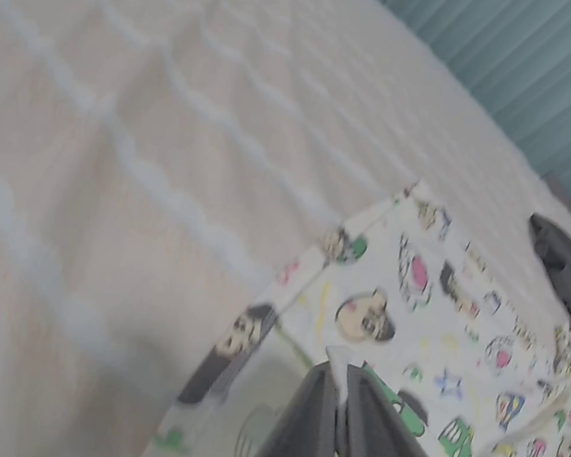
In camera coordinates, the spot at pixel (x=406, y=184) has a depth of 31 centimeters.
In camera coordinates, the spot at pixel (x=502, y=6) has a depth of 87 centimeters.
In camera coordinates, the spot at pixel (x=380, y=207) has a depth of 26 centimeters.
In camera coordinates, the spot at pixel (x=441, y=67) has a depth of 87 centimeters.
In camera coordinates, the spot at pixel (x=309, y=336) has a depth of 17 centimeters.
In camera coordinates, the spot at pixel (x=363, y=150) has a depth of 30 centimeters.
